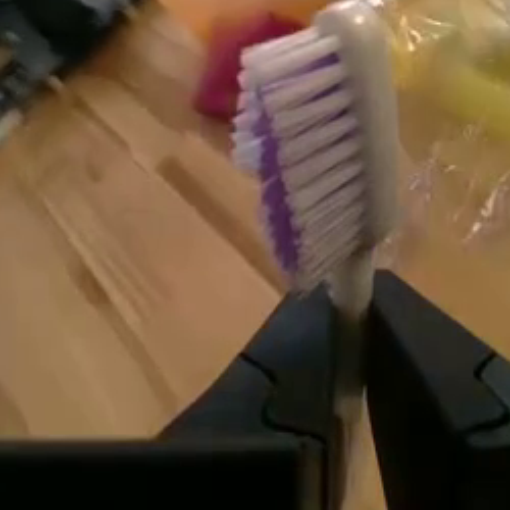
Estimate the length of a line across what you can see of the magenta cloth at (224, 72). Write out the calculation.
True size ~ 9.7 cm
Endpoints: (196, 109), (270, 14)
Apparent size = sqrt((270 - 196)**2 + (109 - 14)**2) = 120 px
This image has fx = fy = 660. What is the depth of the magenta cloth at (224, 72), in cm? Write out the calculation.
Depth = focal length * true size / apparent size = 660 * 9.7 / 120 = 53.3 cm
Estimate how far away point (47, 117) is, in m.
0.648
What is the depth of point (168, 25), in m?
0.649
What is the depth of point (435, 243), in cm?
38.8
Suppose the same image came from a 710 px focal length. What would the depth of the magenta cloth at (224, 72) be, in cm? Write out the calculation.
Depth = focal length * true size / apparent size = 710 * 9.7 / 120 = 57.4 cm
